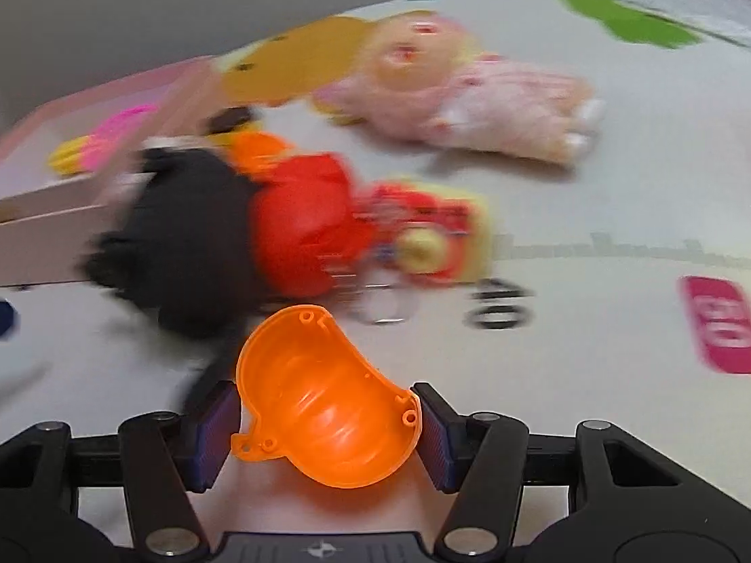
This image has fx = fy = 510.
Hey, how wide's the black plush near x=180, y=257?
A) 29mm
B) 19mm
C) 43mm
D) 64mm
D

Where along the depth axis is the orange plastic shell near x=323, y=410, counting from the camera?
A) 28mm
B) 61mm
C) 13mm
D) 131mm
D

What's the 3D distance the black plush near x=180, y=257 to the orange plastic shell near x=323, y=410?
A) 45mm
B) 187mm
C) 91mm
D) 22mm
C

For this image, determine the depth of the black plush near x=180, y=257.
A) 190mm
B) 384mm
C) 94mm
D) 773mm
A

